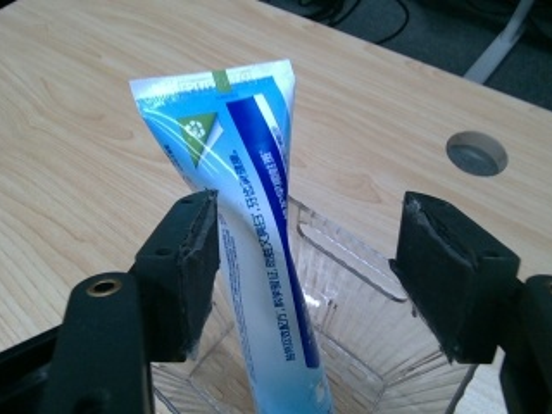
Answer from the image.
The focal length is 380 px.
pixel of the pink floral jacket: not in the image
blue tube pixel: <259, 225>
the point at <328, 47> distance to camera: 394 millimeters
